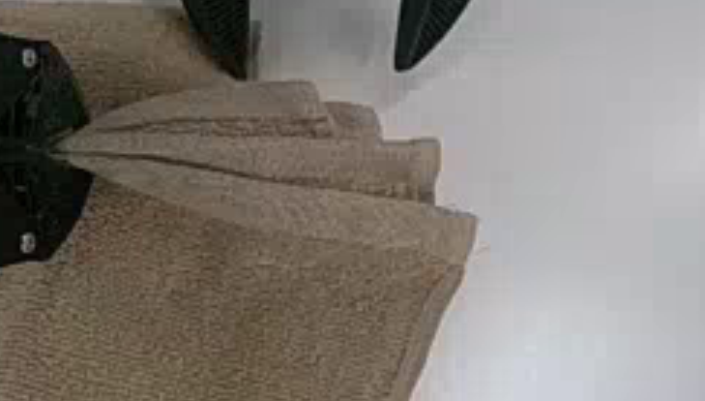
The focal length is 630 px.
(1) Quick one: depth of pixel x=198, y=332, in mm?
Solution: About 254 mm
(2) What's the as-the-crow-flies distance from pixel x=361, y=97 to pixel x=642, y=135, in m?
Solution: About 0.222 m
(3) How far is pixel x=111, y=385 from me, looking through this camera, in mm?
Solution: About 237 mm
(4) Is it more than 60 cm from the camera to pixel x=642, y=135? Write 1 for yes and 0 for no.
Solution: 0
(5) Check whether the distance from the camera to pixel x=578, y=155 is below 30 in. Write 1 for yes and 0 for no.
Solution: 1
